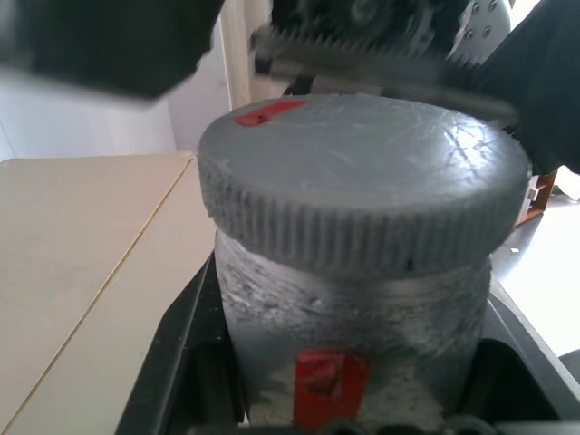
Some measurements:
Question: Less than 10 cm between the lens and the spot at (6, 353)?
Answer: no

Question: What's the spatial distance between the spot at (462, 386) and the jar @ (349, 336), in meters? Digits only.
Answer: 0.027

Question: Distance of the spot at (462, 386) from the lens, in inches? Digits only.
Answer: 2.5

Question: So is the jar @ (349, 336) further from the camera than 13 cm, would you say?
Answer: no

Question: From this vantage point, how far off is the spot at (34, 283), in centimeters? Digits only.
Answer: 37.7

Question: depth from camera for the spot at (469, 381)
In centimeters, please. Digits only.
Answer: 6.6

